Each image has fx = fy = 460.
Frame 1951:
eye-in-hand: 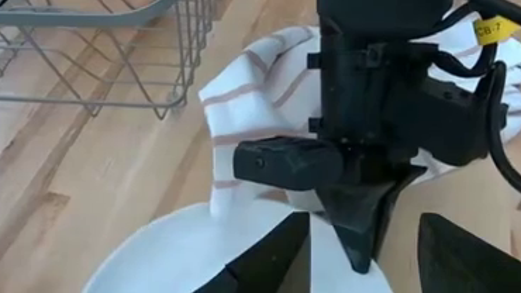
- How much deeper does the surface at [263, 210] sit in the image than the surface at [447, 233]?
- 0.263m.
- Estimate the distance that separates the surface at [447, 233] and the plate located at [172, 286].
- 0.278m.
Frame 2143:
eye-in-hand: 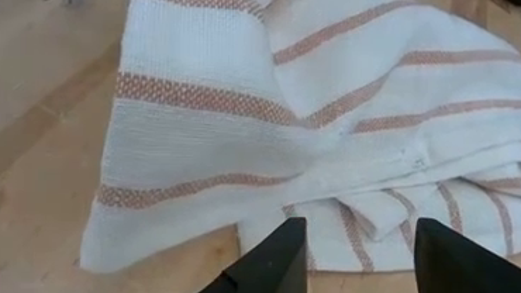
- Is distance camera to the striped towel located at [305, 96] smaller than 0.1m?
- No.
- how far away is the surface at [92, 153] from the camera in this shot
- 0.200m.
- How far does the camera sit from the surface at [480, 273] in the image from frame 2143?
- 0.069m.
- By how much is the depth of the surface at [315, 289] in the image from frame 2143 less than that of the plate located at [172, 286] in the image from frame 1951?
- 0.137m.
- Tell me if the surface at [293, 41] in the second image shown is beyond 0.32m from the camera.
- No.
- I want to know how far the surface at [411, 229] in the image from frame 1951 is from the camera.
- 0.342m.
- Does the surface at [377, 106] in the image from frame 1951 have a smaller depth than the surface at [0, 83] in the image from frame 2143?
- No.
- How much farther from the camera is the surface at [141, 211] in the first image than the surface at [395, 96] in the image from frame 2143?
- 0.161m.
